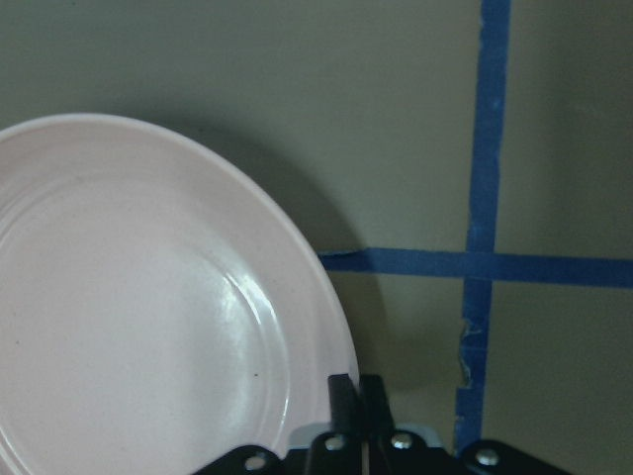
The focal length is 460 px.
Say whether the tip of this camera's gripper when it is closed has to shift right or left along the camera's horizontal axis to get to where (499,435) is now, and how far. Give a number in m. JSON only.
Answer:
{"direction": "right", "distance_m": 0.055}

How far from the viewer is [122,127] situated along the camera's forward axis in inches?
6.35

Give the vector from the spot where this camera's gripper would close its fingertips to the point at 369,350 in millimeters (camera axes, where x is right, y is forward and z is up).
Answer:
(7, 19, 14)

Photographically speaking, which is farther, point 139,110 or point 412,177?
point 139,110

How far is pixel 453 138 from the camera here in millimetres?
167

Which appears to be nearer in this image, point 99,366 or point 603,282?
point 603,282

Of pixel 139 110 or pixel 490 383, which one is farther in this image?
pixel 139 110

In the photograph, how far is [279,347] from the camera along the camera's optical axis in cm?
17.5

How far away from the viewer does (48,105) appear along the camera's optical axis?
0.200 m

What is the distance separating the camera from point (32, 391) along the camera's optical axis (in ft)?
0.632

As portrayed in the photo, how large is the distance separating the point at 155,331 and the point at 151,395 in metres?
0.027

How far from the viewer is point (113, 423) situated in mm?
189

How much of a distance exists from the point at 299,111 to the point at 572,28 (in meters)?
0.099

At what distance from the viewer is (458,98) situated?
0.165m

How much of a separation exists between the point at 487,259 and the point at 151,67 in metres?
0.153

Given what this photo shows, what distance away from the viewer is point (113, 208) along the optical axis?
178 mm

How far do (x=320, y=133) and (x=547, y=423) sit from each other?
13.7 centimetres

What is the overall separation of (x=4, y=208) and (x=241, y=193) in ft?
0.322

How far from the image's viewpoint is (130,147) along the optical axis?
166mm

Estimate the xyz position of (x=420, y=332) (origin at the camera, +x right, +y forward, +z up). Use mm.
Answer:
(39, 175, -36)

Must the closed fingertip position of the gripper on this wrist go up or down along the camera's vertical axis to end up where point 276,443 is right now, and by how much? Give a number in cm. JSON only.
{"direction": "down", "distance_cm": 2.1}

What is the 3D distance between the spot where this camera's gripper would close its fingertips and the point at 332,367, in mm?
14

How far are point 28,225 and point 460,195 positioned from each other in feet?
0.554

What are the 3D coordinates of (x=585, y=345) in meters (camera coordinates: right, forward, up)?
(0.095, 0.163, -0.038)

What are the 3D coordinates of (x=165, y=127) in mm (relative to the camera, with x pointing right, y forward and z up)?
(-63, 189, 46)
